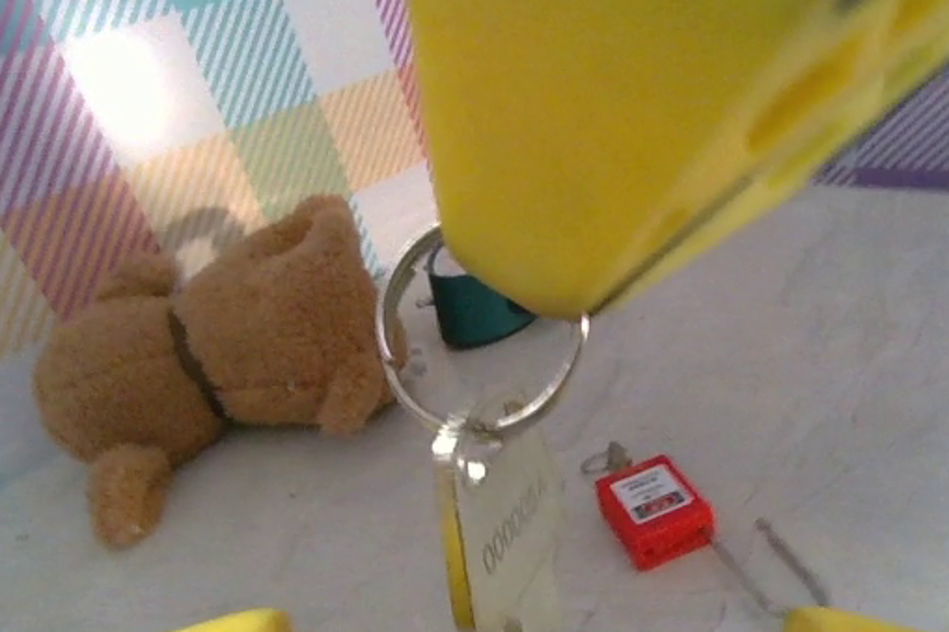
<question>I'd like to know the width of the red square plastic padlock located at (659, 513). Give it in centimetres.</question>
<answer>Maybe 4.0 cm.</answer>
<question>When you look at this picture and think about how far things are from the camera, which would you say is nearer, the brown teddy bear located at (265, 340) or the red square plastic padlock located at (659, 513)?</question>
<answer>The red square plastic padlock is closer to the camera.</answer>
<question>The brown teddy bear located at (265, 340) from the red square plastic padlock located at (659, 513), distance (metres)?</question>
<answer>Looks like 0.250 m.</answer>
